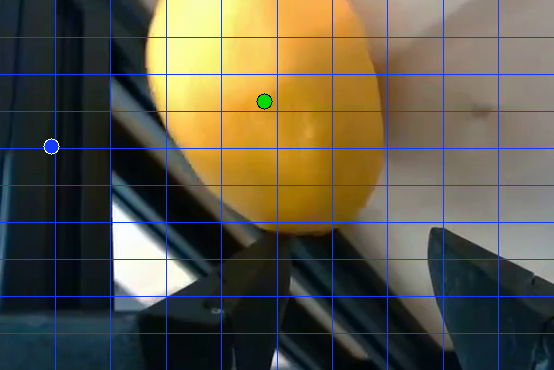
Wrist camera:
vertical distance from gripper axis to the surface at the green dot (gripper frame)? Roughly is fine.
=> It's 4 cm up.
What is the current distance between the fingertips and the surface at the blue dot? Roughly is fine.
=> 8 cm from the fingertips.
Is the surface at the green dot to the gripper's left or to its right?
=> Left, judging by the image.
